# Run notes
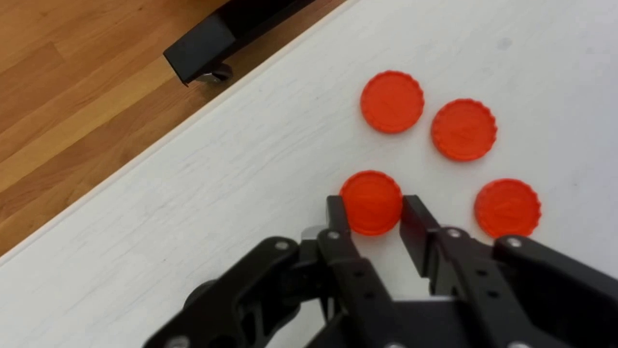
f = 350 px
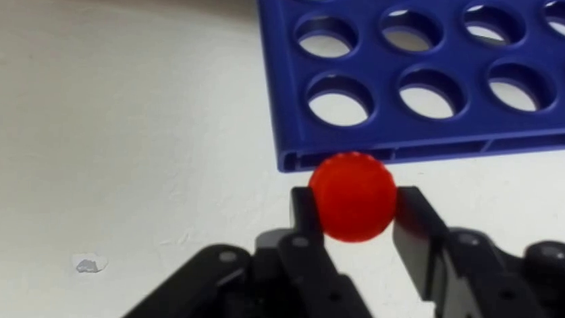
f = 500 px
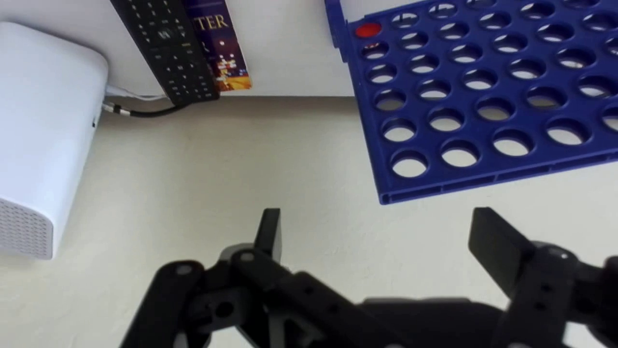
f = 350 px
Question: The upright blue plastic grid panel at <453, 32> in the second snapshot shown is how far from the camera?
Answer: 20.1 cm.

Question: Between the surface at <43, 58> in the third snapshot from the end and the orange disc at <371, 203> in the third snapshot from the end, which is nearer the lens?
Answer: The orange disc at <371, 203> in the third snapshot from the end.

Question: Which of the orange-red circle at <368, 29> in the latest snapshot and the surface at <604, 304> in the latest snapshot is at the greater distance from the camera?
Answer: The orange-red circle at <368, 29> in the latest snapshot.

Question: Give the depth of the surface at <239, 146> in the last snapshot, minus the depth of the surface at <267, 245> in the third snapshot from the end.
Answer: 35.3 cm.

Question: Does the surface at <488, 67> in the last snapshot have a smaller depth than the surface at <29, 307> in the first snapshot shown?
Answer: No.

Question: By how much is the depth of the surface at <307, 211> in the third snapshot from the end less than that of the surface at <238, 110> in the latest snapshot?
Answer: 31.8 cm.

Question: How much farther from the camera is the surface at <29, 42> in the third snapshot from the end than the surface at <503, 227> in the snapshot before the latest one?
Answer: 36.9 cm.

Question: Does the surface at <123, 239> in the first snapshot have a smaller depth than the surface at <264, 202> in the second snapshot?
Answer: Yes.

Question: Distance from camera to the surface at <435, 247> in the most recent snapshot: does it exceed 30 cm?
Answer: Yes.

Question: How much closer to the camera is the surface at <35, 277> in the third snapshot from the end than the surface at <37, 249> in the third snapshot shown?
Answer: 17.5 cm.

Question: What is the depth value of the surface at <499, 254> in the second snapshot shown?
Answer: 12.6 cm.

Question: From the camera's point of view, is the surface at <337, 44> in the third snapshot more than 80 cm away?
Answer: No.

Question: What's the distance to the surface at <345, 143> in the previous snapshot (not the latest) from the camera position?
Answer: 17.4 cm.

